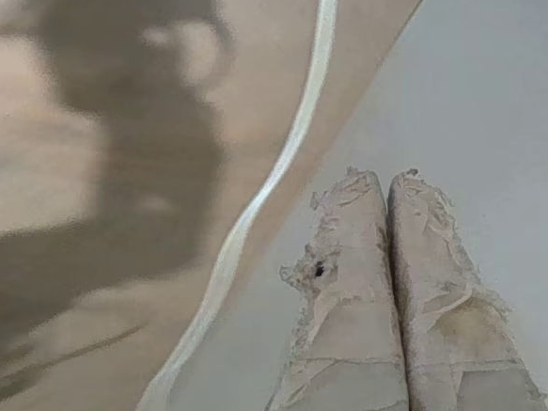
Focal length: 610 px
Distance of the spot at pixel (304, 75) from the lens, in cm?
64.4 centimetres
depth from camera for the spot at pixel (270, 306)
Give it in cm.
73.7 centimetres
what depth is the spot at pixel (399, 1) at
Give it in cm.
63.8 centimetres
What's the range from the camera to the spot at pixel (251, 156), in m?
0.677 metres
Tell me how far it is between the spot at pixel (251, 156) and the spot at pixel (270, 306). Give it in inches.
7.4 inches
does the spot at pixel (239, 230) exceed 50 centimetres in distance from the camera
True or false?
true
